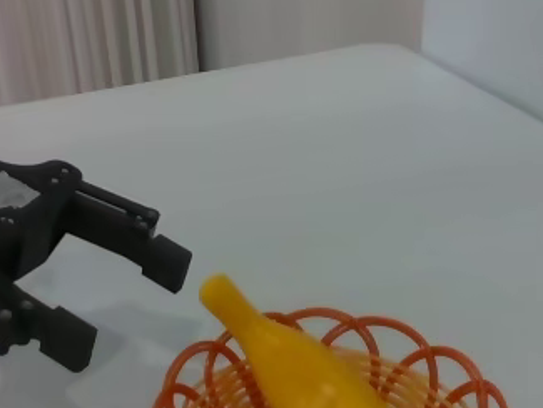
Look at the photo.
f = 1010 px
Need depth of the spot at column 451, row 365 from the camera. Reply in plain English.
The camera sees the spot at column 451, row 365 at a depth of 442 mm.
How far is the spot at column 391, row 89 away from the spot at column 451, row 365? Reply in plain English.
distance from the spot at column 391, row 89 to the spot at column 451, row 365 is roughly 353 mm
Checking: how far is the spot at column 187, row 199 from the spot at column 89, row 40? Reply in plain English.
Measured in 3D, the distance from the spot at column 187, row 199 to the spot at column 89, row 40 is 1115 mm.
